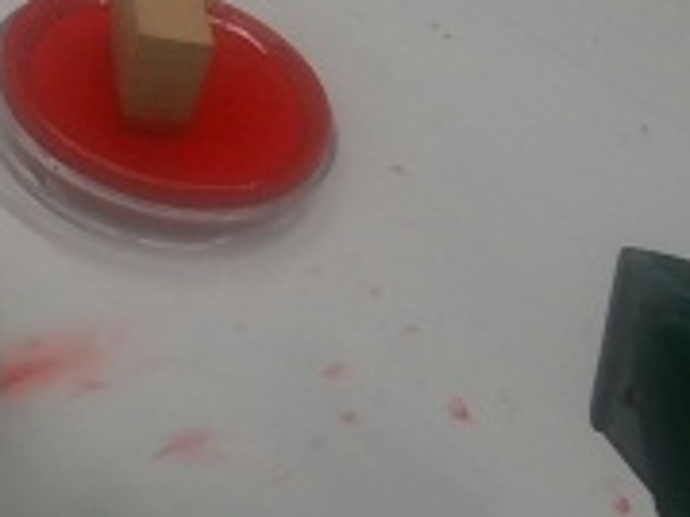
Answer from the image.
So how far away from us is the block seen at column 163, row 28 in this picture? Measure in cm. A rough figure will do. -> 16 cm
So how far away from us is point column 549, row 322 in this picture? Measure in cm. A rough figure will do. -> 20 cm
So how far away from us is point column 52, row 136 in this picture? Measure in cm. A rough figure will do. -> 16 cm
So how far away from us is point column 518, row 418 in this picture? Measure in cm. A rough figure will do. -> 18 cm
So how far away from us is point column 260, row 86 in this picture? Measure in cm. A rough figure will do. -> 20 cm
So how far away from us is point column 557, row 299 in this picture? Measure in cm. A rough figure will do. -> 21 cm
